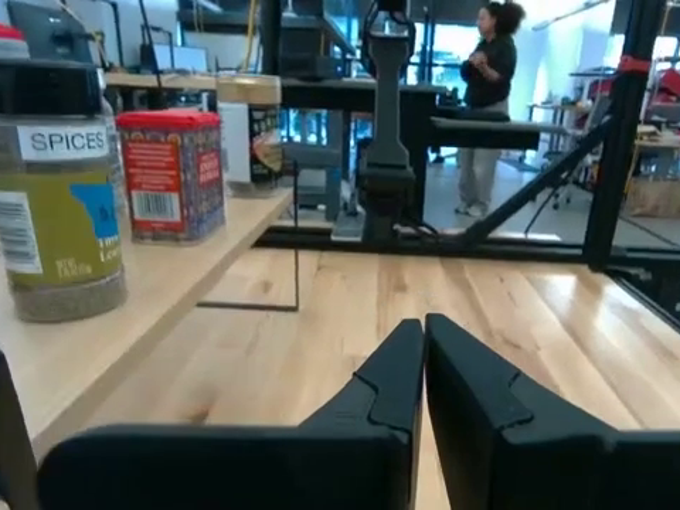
<question>Along the viewing direction, how far away is the spot at 303,89? Answer in a sentence.</question>
<answer>Seen from the camera, the spot at 303,89 lies at a depth of 1.233 m.</answer>
<question>Work out which of the spot at 570,40 and the spot at 309,74 is closer to the camera. Answer in a sentence.</question>
<answer>In the comparison between the spot at 570,40 and the spot at 309,74, the closer to the camera is the spot at 309,74.</answer>
<question>please estimate depth for the spot at 363,310
Answer in a sentence.</question>
<answer>The photo places the spot at 363,310 at a depth of 0.579 m.</answer>
